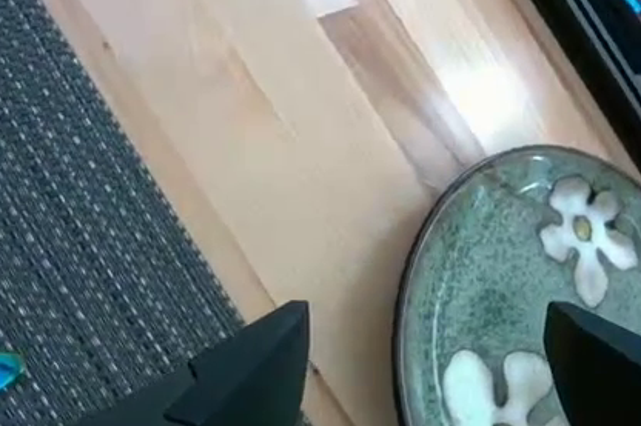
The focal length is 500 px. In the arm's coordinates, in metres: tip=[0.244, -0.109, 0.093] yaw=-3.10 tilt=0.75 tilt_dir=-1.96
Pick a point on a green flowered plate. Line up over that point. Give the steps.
Green flowered plate: pixel (506, 309)
Spot straight below the gripper: (324, 364)
Gap right in the picture ≈ 0.084 m
Gap up in the picture ≈ 0.028 m
Picture right, in the arm's axes = (cos(yaw), sin(yaw)) = (cos(-3.10), sin(-3.10)) = (-0.999, -0.042)
Picture up, in the arm's axes = (-sin(yaw), cos(yaw)) = (0.042, -0.999)
Move = gap right · picture right + gap up · picture up = 0.084 · (-0.999, -0.042) + 0.028 · (0.042, -0.999) = (-0.083, -0.032) m
New position = tip + move = (0.244, -0.109) + (-0.083, -0.032) = (0.161, -0.141) m
Distance to move = √((-0.083)² + (-0.032)²) = 0.089 m
Lined up to begin with (within 0.02 m)? 0.089 ≥ 0.02, so no
